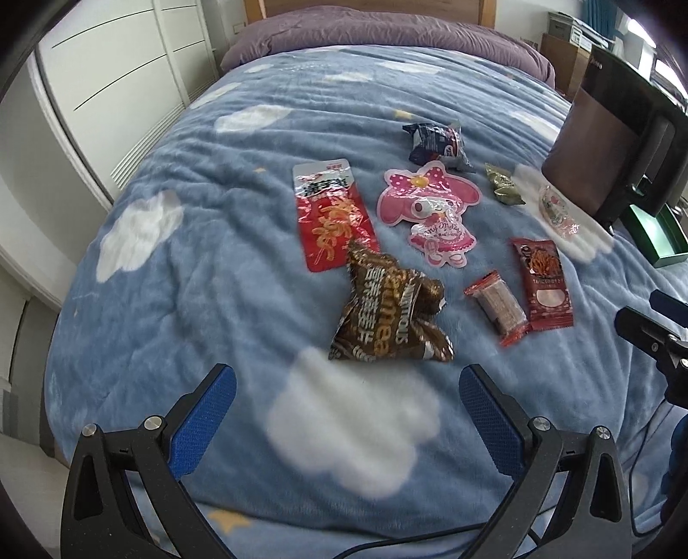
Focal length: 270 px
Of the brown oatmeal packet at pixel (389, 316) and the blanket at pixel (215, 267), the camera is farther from the blanket.
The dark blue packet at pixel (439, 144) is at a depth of 24.4 cm.
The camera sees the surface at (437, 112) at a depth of 32.6 cm.
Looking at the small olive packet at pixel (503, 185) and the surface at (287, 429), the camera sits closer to the surface at (287, 429).
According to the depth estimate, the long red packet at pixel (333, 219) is 23.0 cm from the camera.
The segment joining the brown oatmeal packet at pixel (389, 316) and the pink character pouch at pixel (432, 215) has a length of 11.3 cm.
